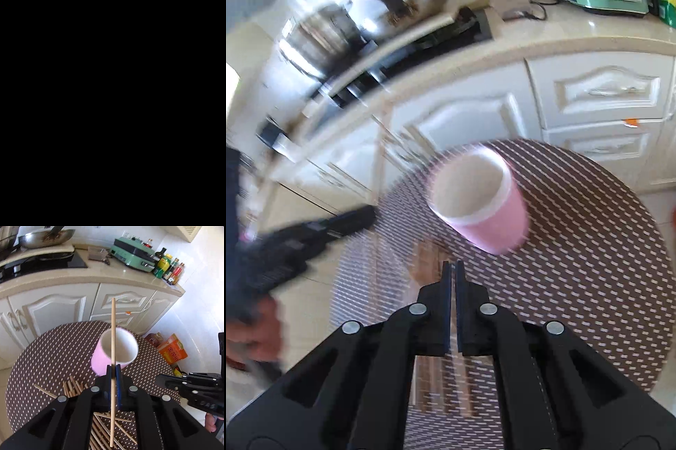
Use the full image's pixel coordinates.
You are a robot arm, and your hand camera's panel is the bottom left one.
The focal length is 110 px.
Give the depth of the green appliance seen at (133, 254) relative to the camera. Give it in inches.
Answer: 18.8
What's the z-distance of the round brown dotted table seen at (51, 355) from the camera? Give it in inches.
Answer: 9.7
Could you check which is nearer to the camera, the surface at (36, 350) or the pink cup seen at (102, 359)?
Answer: pink cup seen at (102, 359)
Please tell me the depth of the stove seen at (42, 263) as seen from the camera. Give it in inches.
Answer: 12.6
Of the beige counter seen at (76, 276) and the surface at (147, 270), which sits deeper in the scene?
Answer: surface at (147, 270)
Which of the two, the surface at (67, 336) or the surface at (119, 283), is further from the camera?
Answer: surface at (119, 283)
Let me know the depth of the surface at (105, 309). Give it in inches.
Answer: 23.6
